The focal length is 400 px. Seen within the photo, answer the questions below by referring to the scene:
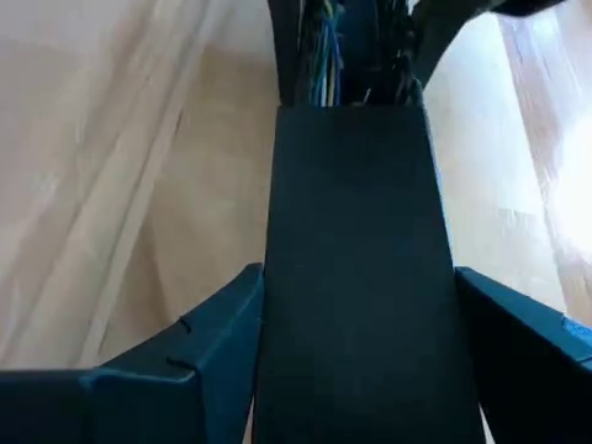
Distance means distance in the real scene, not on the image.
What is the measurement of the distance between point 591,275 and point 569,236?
0.02m

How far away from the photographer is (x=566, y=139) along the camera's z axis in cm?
21.8

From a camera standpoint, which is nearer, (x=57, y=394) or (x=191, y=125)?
(x=57, y=394)

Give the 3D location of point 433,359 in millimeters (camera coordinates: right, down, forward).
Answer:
(30, 30, 85)

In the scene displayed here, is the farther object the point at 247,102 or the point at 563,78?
the point at 563,78

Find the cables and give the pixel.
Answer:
[328, 30]

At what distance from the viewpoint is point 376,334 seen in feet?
0.29

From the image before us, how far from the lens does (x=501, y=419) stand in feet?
0.25

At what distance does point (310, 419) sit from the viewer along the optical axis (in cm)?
8.2

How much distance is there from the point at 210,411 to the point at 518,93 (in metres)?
0.25

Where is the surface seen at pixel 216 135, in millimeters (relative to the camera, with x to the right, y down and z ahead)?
(-35, -38, 181)

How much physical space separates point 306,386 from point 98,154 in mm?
131

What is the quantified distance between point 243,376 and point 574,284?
166 millimetres

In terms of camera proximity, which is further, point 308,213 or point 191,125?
point 191,125

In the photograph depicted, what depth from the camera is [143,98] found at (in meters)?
0.18

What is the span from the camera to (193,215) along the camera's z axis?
0.16 metres

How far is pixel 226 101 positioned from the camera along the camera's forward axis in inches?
7.53

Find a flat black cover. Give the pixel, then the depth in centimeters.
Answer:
(359, 247), 10.1 centimeters

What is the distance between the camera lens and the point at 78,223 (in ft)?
0.50
